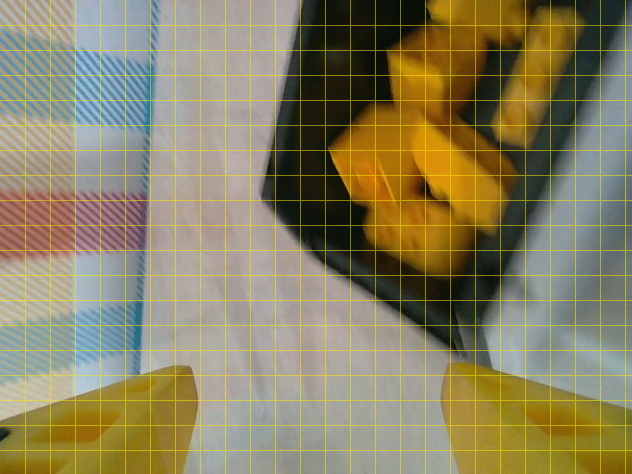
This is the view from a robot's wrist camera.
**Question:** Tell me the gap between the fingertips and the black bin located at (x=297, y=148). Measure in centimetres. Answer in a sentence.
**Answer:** Distance is 12.1 centimetres.

